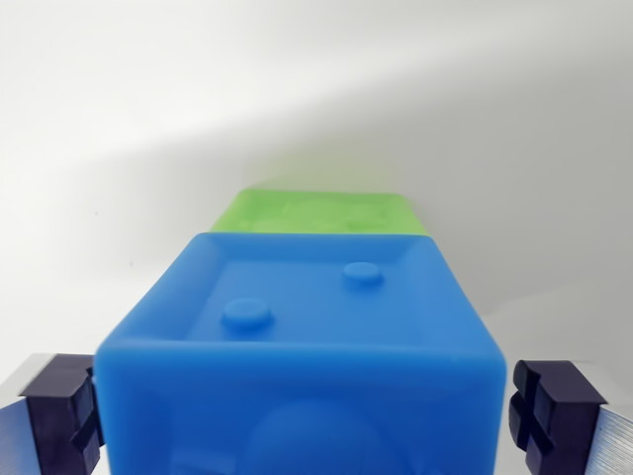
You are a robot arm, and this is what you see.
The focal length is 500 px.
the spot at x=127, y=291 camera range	17.1 cm
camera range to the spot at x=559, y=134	15.5 cm
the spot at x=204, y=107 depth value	15.4 cm
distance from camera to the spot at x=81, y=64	15.0 cm
